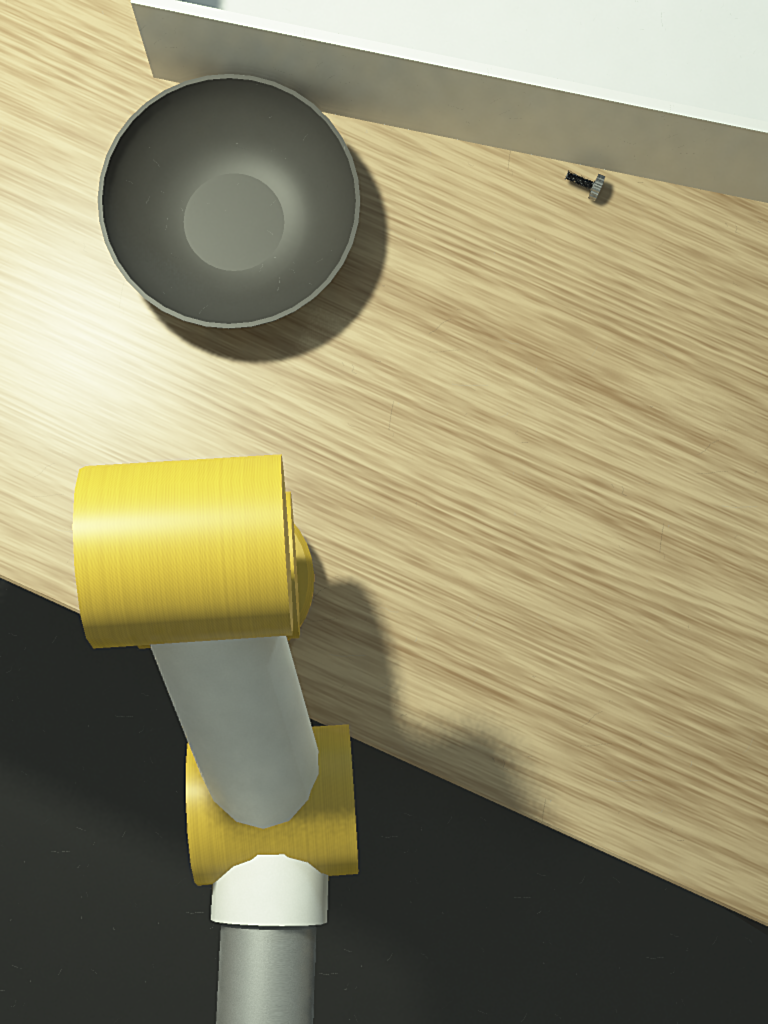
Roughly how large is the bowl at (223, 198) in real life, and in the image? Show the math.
True size: about 17.8 cm
Endpoints: (112, 143), (344, 258)
Size in the image = sqrt((344 - 112)^2 + (258 - 143)^2) = 259 px
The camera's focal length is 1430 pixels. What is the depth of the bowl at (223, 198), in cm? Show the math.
Distance from the camera = focal length * true size / size in the image = 1430 * 17.8 / 259 = 98.3 cm
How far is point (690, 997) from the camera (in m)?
1.73
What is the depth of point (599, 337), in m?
1.04
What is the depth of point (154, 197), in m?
1.03
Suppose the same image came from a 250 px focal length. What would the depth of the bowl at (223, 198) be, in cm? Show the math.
Distance from the camera = focal length * true size / size in the image = 250 * 17.8 / 259 = 17.2 cm
